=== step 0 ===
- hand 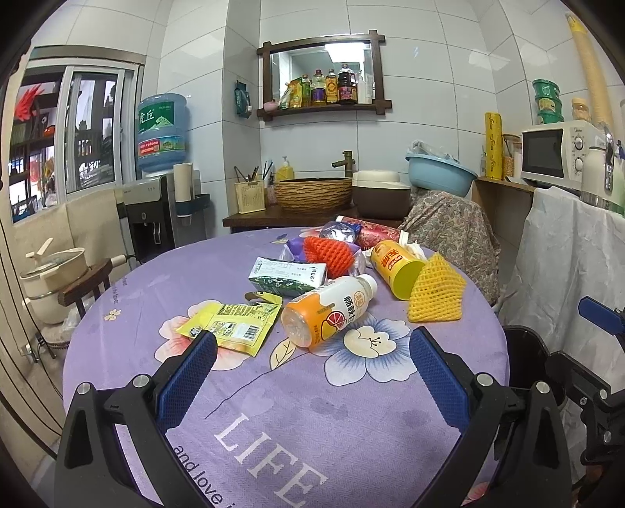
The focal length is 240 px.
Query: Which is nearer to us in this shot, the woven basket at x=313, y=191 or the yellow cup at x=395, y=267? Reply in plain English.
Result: That would be the yellow cup.
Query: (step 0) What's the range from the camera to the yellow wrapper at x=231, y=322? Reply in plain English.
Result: Depth: 31.0 centimeters.
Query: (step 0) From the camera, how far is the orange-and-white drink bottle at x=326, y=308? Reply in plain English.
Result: 26.0 centimeters.
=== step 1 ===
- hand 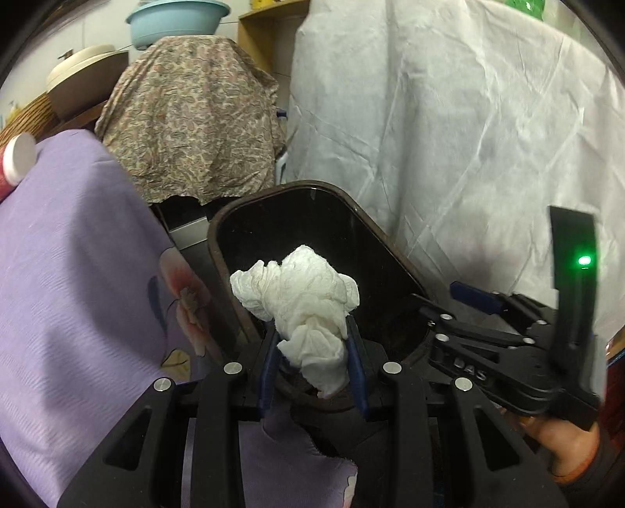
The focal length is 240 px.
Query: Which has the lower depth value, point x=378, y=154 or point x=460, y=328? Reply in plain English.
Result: point x=460, y=328
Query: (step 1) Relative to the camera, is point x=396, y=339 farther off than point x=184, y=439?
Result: yes
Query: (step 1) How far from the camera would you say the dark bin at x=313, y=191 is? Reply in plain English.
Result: I'd estimate 36.3 centimeters.
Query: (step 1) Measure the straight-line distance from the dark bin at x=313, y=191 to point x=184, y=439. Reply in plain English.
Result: Close to 35.4 centimeters.
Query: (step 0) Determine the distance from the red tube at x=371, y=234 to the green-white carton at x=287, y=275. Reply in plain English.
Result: Close to 22.3 centimeters.
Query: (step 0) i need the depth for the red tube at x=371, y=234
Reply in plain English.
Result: Estimated at 49.3 centimeters.
